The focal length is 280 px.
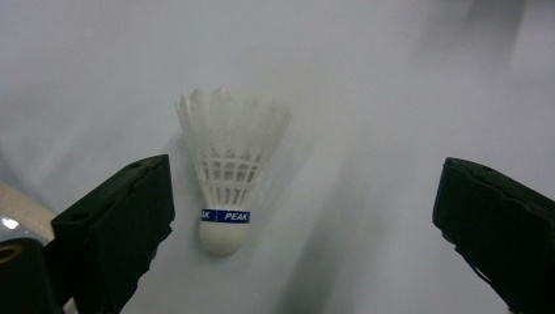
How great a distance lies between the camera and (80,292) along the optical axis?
0.060m

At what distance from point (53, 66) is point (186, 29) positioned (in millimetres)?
103

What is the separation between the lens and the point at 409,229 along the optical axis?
0.530 feet

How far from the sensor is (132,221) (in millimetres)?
72

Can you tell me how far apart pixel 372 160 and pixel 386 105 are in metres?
0.045

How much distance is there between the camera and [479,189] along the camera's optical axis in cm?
7.4

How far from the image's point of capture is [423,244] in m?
0.158

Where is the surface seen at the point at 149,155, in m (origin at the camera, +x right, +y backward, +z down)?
(-0.080, -0.180, -0.001)

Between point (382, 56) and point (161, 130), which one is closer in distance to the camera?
point (161, 130)

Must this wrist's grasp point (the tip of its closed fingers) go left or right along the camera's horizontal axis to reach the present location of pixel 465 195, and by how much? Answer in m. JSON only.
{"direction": "right", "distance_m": 0.042}

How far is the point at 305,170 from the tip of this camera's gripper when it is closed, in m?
0.064

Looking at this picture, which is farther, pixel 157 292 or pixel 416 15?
pixel 416 15

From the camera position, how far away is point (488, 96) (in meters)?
0.200

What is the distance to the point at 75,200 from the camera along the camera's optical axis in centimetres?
16.7

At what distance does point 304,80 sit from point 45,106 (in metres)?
0.183

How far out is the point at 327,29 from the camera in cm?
22.7

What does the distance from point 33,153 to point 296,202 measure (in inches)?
6.70

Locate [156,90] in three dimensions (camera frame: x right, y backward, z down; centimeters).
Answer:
(-8.5, -20.1, -4.7)

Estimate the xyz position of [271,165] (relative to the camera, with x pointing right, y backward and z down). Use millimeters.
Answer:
(-3, -178, 6)

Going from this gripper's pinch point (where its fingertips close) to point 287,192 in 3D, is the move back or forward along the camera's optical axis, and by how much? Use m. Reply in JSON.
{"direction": "forward", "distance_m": 0.058}

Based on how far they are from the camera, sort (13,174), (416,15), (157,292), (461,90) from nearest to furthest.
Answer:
(157,292) → (13,174) → (461,90) → (416,15)

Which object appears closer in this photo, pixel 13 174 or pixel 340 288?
pixel 340 288

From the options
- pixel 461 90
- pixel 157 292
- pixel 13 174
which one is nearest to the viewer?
pixel 157 292

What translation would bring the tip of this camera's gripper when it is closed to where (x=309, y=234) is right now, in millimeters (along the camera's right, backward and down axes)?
(8, -47, 38)

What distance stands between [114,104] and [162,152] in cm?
5.5

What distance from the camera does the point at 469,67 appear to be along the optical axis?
8.30 inches

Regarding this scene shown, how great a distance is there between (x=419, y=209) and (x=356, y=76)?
0.336 ft
